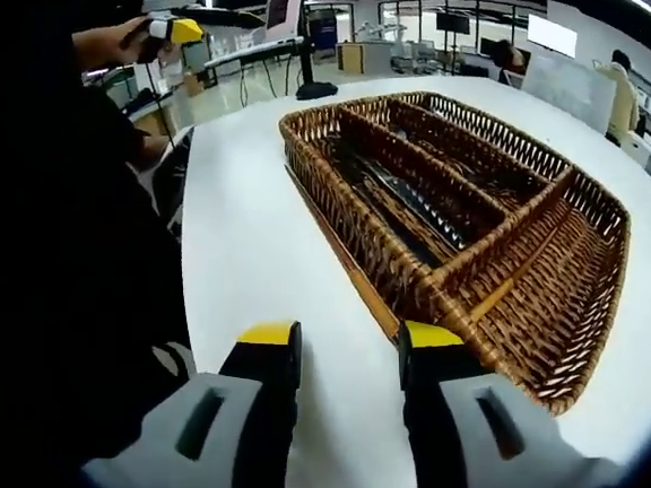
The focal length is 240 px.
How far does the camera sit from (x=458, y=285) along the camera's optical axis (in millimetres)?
127

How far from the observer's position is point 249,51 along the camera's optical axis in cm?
42.1

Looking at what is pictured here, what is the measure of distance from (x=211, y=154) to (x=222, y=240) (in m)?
0.211

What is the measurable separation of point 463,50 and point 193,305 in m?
5.280

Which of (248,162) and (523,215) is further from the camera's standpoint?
(248,162)

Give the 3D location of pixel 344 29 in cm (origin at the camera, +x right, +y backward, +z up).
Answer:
(33.9, -411.2, 524.5)

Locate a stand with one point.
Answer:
[307,80]

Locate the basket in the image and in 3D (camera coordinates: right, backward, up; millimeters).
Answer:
[366,241], at (24, -139, 2)

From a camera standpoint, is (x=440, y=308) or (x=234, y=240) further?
(x=234, y=240)

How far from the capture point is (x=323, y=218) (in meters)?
0.198

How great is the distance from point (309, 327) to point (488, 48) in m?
4.845

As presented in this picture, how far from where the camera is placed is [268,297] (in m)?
0.155

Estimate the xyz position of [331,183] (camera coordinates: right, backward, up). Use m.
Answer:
(0.004, -0.158, 0.041)

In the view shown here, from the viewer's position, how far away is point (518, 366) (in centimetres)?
9.3

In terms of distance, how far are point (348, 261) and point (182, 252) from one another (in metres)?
0.150

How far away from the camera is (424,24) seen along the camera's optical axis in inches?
129.67

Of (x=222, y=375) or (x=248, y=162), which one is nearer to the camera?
(x=222, y=375)

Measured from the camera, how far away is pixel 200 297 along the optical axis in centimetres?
15.8

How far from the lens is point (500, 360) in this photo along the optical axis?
6.4 centimetres
